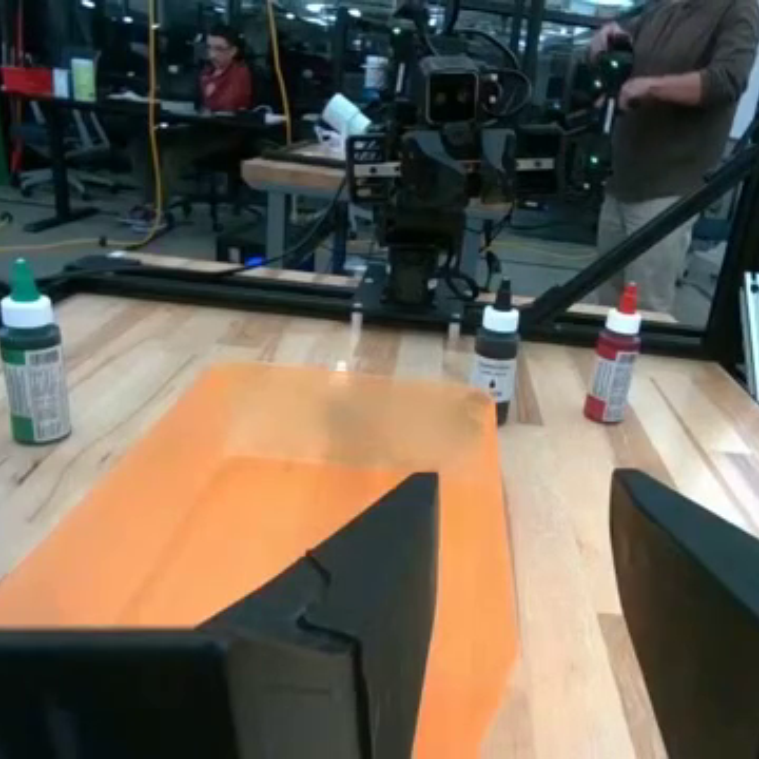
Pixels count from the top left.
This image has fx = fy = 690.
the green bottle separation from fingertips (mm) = 446
